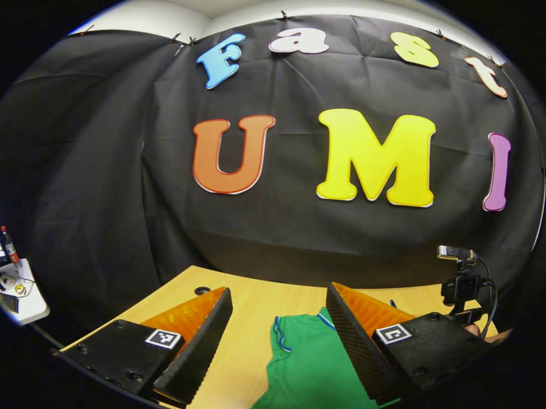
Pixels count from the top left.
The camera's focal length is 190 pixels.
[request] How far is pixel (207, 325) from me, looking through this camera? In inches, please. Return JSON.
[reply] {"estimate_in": 3.2}
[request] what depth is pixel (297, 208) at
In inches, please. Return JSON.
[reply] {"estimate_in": 19.2}
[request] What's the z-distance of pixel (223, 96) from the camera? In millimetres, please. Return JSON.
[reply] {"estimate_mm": 520}
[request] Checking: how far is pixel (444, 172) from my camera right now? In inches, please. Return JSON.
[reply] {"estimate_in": 13.4}
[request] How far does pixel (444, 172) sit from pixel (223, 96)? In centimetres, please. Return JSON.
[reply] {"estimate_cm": 76.3}
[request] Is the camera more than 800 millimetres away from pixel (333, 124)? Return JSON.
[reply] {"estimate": false}
